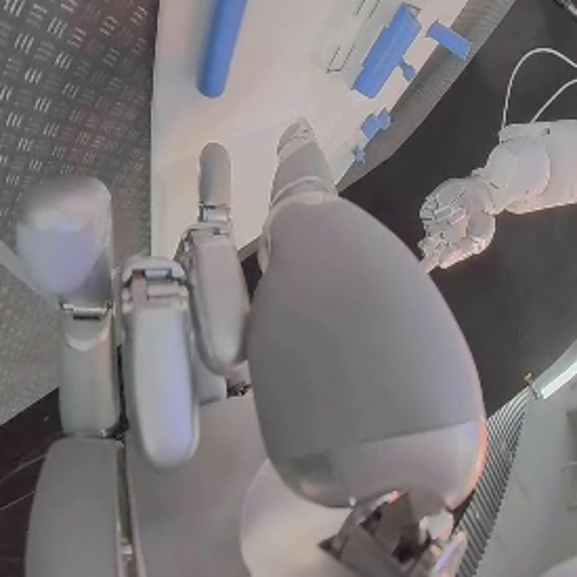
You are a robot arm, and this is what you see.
How far back is the point at x=219, y=137 relative to the bar at x=225, y=24, as seen by the camera?
78 mm.
Who's closer to the camera, the point at x=477, y=133 or the point at x=345, y=95?
The point at x=345, y=95.
Is the point at x=175, y=202 more distant from the camera than 100 mm? Write 1 for yes and 0 for no.
1
What's nearer the camera in this picture, the point at x=257, y=204 or the point at x=368, y=74?
The point at x=368, y=74.
Estimate the distance that separates the bar at x=225, y=24 and the point at x=175, y=202.
123 mm.
What's the camera depth reading for the point at x=330, y=147?
315 mm.
